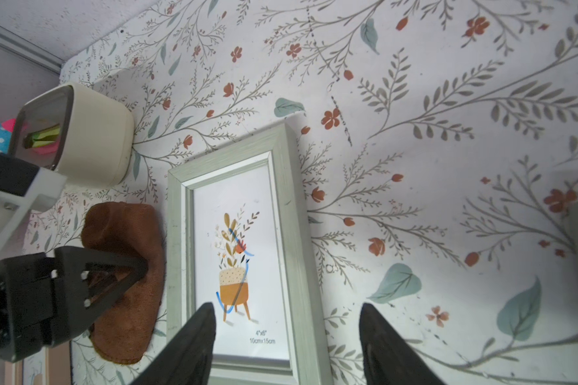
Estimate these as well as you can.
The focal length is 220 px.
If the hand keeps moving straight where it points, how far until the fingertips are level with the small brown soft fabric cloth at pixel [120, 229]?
Something like 5.2 inches.
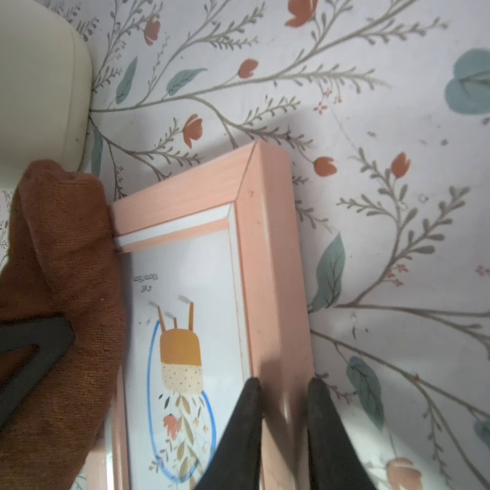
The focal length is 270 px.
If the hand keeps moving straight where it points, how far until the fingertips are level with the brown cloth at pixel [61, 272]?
Something like 2.0 inches.
